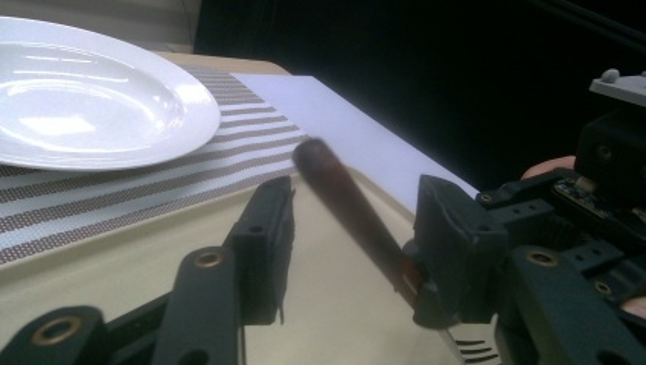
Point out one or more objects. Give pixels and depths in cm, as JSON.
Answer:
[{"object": "handle", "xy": [343, 201], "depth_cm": 9.5}]

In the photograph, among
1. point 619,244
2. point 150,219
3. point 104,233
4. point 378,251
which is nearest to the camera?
point 378,251

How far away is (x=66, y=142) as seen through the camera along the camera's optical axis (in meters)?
0.233

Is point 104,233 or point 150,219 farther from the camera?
point 150,219

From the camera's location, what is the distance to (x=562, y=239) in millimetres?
152

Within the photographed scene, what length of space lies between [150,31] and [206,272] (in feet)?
5.424

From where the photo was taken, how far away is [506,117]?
0.903m

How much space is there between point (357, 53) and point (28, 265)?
102.9 centimetres

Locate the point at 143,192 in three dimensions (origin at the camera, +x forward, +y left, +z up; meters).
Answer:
(0.233, 0.126, -0.007)

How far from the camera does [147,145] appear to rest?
0.835 ft

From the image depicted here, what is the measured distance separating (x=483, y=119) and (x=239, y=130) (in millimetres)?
800

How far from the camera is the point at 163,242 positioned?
0.672 ft

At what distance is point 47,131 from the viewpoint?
0.766 feet

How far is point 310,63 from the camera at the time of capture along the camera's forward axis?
1140mm

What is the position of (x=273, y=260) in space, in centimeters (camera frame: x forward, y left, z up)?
(7.5, 1.1, -1.8)

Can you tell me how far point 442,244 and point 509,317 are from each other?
0.021 metres

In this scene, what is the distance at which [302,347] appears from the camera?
0.622ft

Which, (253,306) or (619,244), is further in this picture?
(619,244)
